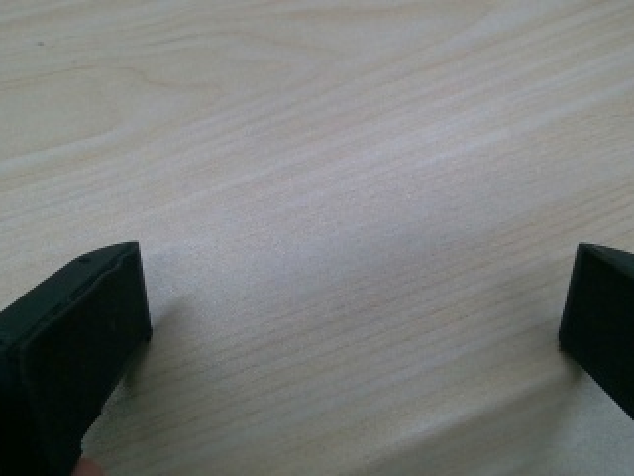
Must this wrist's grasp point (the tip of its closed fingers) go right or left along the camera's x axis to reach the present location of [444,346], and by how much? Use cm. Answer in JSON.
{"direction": "right", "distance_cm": 2.0}

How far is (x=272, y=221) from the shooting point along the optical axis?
0.11 metres

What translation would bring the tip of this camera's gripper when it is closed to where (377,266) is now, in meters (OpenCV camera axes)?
(0.006, -0.001, -0.008)

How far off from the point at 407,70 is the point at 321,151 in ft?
0.13

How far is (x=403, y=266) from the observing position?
4.16 inches

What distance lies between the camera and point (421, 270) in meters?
0.10

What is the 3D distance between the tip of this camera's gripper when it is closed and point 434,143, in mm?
43

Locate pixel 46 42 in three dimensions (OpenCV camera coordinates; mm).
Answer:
(-89, -64, 140)

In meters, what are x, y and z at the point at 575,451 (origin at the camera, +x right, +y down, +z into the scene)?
(0.053, 0.044, 0.088)

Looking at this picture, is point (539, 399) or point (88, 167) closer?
point (539, 399)

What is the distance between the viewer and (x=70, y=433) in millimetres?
64

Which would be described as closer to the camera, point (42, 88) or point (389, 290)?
point (389, 290)

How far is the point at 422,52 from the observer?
0.14m

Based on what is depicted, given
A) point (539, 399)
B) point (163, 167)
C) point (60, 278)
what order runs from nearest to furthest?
point (60, 278)
point (539, 399)
point (163, 167)

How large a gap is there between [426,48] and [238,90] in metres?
0.06

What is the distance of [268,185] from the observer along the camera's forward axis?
11.6 cm

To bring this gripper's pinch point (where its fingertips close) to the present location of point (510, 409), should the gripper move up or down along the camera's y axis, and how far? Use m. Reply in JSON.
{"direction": "down", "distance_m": 0.029}

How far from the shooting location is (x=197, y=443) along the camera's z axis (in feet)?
0.29

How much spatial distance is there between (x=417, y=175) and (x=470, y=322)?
0.04 metres

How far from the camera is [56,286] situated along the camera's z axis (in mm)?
69

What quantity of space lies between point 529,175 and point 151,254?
102 millimetres

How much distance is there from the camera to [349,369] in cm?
9.5

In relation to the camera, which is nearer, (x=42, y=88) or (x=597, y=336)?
(x=597, y=336)

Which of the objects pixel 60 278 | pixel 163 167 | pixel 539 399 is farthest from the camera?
pixel 163 167

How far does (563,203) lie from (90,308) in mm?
113

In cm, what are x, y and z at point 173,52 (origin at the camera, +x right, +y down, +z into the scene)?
(-4.6, -6.0, 13.8)

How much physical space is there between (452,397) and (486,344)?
0.01m
